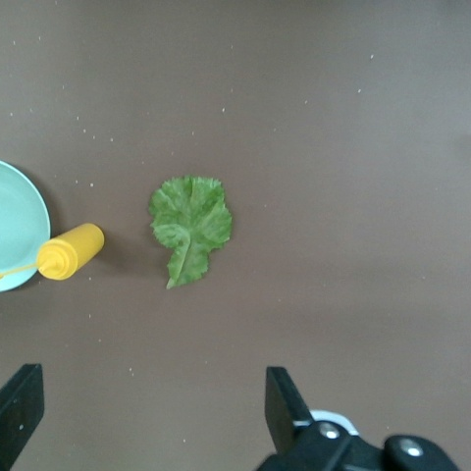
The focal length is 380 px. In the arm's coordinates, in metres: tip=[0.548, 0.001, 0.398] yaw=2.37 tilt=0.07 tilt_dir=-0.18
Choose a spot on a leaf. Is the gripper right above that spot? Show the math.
Leaf: pixel (192, 220)
Where the gripper would land: (189, 236)
Gap right in the image ≈ 0.005 m
Gap up in the image ≈ 0.023 m
Image right, in the arm's axes = (cos(yaw), sin(yaw)) = (cos(2.37), sin(2.37)) = (-0.717, 0.697)
Image up, in the arm's axes = (-sin(yaw), cos(yaw)) = (-0.697, -0.717)
Move = gap right * image right + gap up * image up = 0.005 * (-0.717, 0.697) + 0.023 * (-0.697, -0.717) = (-0.020, -0.013) m
Goal = tip + move = (0.548, 0.001) + (-0.020, -0.013) = (0.528, -0.012) m
Length of the move = sqrt((-0.020)^2 + (-0.013)^2) = 0.024 m
Lined up (within 0.02 m)? 0.024 >= 0.02, so no
